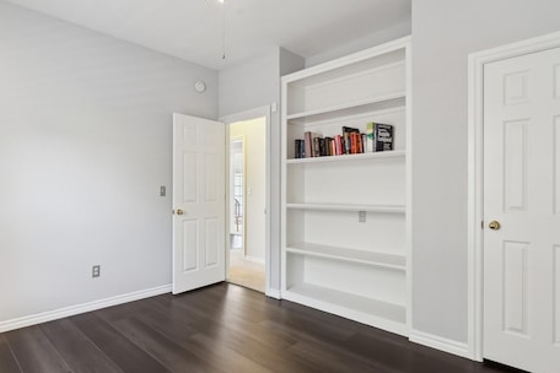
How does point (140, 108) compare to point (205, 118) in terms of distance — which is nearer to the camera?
point (140, 108)

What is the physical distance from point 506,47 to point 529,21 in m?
0.18

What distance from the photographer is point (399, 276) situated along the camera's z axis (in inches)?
123

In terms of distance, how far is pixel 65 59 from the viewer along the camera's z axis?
2.89m

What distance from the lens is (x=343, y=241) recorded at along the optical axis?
3506mm

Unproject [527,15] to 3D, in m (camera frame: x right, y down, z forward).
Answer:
(1.58, -1.10, 2.15)

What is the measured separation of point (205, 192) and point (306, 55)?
204cm

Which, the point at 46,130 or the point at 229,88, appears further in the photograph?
the point at 229,88

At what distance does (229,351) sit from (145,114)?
2561 mm

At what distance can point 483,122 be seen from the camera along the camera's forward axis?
2302mm

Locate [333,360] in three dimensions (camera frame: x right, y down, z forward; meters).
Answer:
(0.37, 1.22, 2.31)

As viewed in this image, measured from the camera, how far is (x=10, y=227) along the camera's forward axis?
2588mm

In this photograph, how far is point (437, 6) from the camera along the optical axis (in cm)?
249

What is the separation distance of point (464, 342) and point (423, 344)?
11.5 inches

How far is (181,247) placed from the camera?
3616mm

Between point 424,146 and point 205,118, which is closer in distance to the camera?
point 424,146

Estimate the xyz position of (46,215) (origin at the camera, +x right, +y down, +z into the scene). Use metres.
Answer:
(-2.11, 0.26, 2.79)

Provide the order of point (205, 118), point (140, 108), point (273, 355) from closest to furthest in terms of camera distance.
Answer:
1. point (273, 355)
2. point (140, 108)
3. point (205, 118)

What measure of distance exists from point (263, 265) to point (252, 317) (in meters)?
2.00

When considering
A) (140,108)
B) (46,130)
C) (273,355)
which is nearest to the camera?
(273,355)

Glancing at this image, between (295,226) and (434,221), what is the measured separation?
157 centimetres

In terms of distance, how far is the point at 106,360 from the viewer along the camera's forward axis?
2.21 metres

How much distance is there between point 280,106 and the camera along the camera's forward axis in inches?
141
